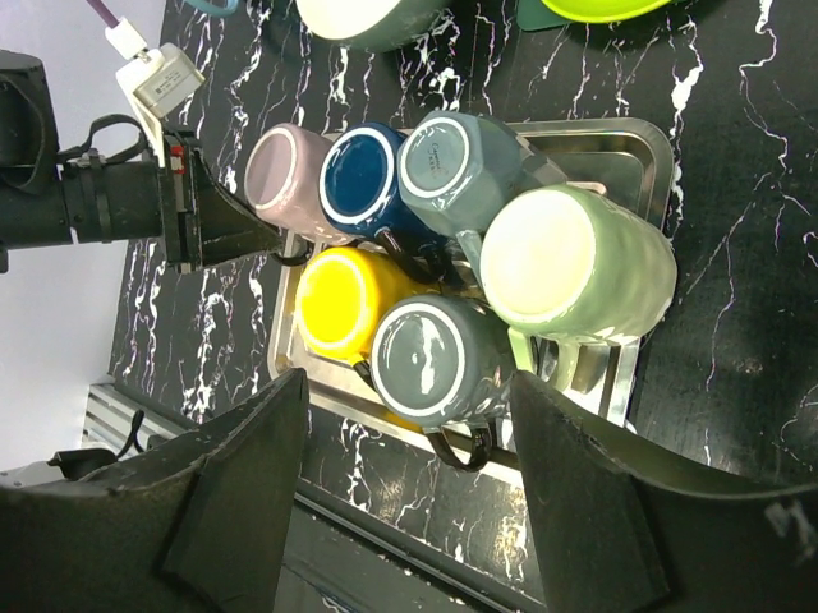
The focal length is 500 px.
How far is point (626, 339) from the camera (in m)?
0.30
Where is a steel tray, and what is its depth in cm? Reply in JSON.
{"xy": [620, 153], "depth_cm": 33.6}
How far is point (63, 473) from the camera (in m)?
0.47
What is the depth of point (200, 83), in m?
0.34
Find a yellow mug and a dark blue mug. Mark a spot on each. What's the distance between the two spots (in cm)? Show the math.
Yellow mug: pixel (350, 286), depth ≈ 35.4 cm
Dark blue mug: pixel (362, 204), depth ≈ 35.3 cm
Gap in the image plane ≈ 5.8 cm
Depth gap = 35.4 - 35.3 = 0.1 cm
Straight-line distance = √(gap in the image plane² + depth gap²) = √(5.8² + 0.1²) = 5.8 cm
